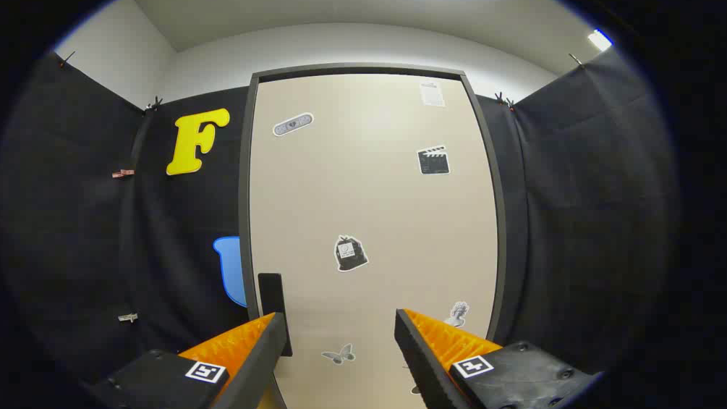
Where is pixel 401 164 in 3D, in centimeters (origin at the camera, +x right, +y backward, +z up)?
(5.0, -29.8, 5.8)

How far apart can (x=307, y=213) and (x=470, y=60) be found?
1.443 m

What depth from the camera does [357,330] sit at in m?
0.267

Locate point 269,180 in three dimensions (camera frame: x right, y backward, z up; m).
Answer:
(-0.121, -0.290, 0.037)

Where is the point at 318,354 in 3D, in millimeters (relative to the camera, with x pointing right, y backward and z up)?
(-55, -258, -235)

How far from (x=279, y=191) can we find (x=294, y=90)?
0.181m

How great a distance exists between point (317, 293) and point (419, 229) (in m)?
0.156

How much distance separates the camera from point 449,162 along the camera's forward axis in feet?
0.988

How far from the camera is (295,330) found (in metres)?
0.262

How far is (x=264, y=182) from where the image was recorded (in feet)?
0.950

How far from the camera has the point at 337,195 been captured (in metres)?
0.289

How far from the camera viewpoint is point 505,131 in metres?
0.868

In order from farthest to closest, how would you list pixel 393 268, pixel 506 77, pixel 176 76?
pixel 506 77
pixel 176 76
pixel 393 268

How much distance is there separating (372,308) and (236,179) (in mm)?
646

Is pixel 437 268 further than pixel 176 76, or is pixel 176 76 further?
pixel 176 76

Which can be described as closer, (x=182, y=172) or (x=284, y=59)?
(x=182, y=172)

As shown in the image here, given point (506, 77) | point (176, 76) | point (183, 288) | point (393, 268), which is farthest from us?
point (506, 77)

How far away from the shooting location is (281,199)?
28.6 centimetres

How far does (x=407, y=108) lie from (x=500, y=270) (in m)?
0.293

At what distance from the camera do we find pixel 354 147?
29.9 centimetres

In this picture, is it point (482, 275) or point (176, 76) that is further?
point (176, 76)

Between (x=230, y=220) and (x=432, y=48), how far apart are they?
4.590 ft

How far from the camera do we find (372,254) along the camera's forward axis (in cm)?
28.1
